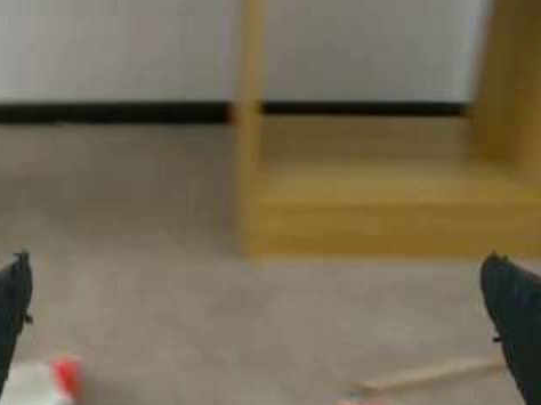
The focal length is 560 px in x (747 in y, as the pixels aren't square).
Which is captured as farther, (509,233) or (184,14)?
(184,14)

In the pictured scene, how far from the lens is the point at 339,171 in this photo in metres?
1.090

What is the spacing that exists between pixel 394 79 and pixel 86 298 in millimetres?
1007

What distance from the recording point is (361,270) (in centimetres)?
100.8

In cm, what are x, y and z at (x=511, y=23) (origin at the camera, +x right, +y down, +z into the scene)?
(48.5, -26.9, 119.3)

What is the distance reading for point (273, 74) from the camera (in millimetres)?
1521

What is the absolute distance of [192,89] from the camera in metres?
1.508

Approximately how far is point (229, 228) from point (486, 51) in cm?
65.4

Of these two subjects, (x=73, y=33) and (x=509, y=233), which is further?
(x=73, y=33)

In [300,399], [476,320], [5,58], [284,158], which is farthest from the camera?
[5,58]

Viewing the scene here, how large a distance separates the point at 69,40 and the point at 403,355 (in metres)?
1.070

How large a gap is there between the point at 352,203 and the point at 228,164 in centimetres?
42.0

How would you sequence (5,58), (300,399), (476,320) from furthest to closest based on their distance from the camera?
(5,58) → (476,320) → (300,399)

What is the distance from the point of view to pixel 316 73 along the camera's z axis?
1530 mm

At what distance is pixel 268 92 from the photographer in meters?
1.531

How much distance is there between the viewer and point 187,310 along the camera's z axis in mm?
880

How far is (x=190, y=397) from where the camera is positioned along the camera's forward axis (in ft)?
2.390

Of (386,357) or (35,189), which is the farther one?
(35,189)

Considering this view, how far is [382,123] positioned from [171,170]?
0.500 metres

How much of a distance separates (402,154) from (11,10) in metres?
1.013

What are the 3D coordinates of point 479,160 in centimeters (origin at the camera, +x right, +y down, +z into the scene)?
(42.6, -6.1, 118.1)

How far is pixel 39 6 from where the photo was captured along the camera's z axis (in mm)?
1397

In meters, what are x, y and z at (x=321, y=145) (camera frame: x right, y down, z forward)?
(0.103, -0.088, 1.194)
